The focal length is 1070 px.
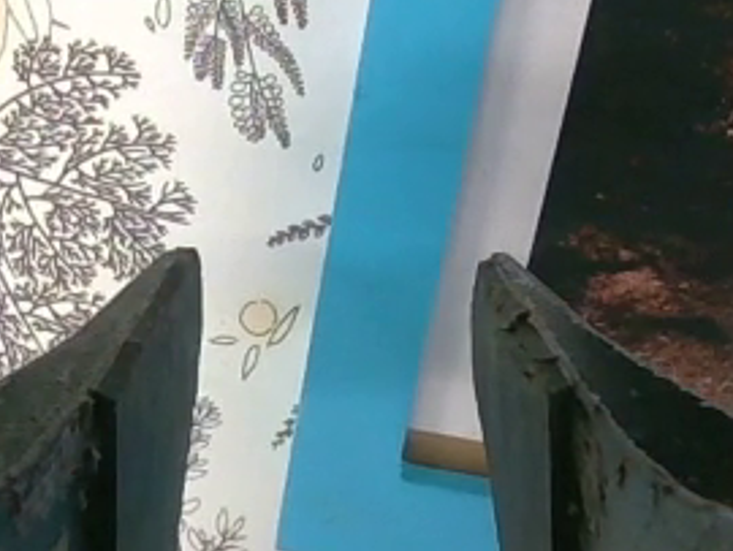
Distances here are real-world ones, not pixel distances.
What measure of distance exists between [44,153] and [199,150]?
0.029 m

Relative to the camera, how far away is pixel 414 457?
8.03 inches

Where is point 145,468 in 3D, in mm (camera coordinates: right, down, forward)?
(-22, 19, 108)

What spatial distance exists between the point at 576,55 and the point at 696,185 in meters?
0.031

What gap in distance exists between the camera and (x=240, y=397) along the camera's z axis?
214mm

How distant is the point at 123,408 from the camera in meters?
0.096

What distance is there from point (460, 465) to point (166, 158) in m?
0.079

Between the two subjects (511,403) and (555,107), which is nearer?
(511,403)

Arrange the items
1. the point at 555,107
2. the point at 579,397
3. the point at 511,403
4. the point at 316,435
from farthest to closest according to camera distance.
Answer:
the point at 316,435, the point at 555,107, the point at 511,403, the point at 579,397

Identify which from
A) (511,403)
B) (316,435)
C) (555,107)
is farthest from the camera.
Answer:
(316,435)

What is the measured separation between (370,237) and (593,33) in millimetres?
51

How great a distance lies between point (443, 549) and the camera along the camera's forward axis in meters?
0.206

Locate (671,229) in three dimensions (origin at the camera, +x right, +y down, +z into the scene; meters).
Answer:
(0.053, -0.008, 0.185)

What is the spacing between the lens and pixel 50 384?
0.099 meters

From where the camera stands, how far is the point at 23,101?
19.2 cm

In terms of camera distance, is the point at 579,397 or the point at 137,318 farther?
the point at 137,318

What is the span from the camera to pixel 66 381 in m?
0.099

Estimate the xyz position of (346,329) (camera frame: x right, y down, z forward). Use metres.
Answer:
(-0.004, 0.009, 0.190)

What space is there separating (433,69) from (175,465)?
7.9 cm

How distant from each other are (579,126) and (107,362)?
0.102 metres

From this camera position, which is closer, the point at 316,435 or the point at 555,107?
the point at 555,107

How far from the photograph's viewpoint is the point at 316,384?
0.195 meters

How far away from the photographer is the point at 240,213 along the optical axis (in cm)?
19.9
